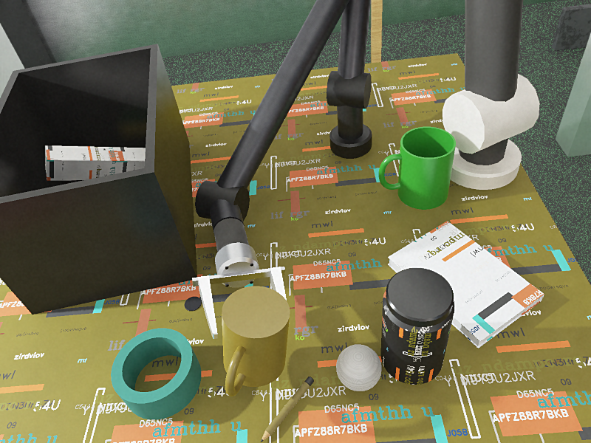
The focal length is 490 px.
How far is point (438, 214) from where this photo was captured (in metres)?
0.812

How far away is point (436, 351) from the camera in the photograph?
0.554 meters

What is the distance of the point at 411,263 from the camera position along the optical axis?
2.371 ft

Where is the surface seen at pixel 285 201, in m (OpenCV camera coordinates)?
(-0.018, -0.037, 0.875)

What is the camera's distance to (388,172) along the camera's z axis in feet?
2.953

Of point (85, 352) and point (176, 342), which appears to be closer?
point (176, 342)

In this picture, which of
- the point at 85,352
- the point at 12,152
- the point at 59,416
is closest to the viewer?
the point at 59,416

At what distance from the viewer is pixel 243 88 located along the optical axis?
1172mm

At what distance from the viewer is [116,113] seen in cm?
94.6

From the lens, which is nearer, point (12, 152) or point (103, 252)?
point (103, 252)

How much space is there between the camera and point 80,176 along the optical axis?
0.822 metres

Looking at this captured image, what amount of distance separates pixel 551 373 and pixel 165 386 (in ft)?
1.563

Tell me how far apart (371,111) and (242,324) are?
2.150 feet

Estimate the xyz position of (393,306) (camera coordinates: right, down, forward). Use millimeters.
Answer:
(106, 91, 525)

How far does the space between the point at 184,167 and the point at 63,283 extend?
287 millimetres

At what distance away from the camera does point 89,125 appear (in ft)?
3.124

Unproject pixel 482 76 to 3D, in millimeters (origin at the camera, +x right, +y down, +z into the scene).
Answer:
(284, -220, 736)

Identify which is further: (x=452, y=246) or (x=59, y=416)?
(x=452, y=246)

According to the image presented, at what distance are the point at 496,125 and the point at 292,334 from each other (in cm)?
44.9

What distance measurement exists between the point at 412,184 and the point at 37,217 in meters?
0.555

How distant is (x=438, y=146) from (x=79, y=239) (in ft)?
1.901

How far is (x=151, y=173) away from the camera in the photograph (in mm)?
615

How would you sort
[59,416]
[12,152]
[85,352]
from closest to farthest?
[59,416] → [85,352] → [12,152]
